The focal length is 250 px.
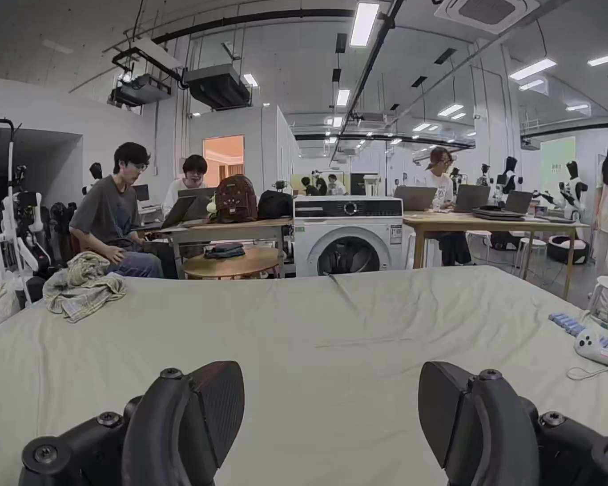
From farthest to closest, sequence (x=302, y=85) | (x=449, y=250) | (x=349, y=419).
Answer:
(x=302, y=85)
(x=449, y=250)
(x=349, y=419)

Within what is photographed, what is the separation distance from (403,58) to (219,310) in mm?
7939

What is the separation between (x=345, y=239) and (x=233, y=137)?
18.188 ft

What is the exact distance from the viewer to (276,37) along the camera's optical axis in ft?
15.715

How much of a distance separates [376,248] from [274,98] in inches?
271.37

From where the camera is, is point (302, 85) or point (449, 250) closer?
point (449, 250)

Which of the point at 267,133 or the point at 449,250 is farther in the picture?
the point at 267,133

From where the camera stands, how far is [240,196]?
135.6 cm

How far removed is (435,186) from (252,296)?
196.4cm

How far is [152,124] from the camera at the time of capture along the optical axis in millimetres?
4980

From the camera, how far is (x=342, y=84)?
6312mm

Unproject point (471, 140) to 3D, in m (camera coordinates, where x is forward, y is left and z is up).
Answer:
(6.283, -5.100, 3.289)

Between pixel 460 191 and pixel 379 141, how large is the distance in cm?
653.0

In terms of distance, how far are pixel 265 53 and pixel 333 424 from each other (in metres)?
7.444

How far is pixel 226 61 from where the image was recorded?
17.288ft

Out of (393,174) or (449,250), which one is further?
(393,174)

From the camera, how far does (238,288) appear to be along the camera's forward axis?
0.858 m

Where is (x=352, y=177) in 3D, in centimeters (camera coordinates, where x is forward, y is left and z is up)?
(716.4, -138.3, 192.0)

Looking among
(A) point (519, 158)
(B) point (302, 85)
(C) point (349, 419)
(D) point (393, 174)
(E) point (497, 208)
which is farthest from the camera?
(D) point (393, 174)

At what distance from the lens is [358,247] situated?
139.0cm

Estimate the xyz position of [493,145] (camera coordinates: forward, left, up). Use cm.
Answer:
(466.2, -449.1, 245.3)

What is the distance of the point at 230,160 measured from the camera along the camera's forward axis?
6.016 m

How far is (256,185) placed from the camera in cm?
603.1
